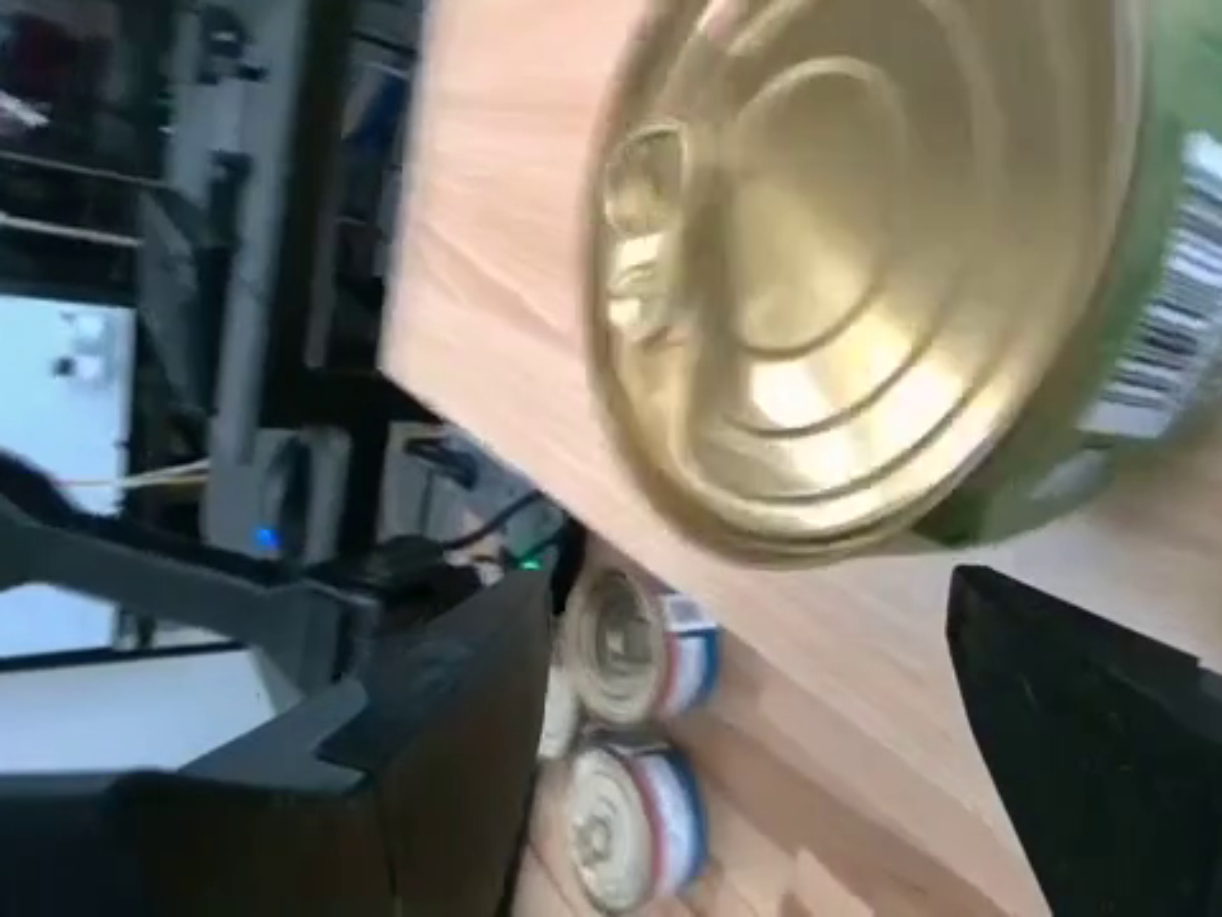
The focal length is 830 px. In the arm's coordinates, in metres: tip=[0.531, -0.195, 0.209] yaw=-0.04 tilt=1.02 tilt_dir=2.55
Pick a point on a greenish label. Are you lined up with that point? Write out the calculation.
Greenish label: at (1151, 281)
Going straight down, the gripper lands at: (1026, 586)
Offset right in the picture ≈ 0.045 m
Offset up in the picture ≈ 0.035 m
Picture right, in the arm's axes = (cos(yaw), sin(yaw)) = (cos(-0.04), sin(-0.04)) = (0.999, -0.040)
Picture up, in the arm's axes = (-sin(yaw), cos(yaw)) = (0.040, 0.999)
Move = offset right × picture right + offset up × picture up = 0.045 × (0.999, -0.040) + 0.035 × (0.040, 0.999) = (0.046, 0.033) m
Target = tip + move = (0.531, -0.195) + (0.046, 0.033) = (0.577, -0.162) m
Distance to move = √(0.046² + 0.033²) = 0.057 m
Lined up (within 0.02 m)? 0.057 ≥ 0.02, so no
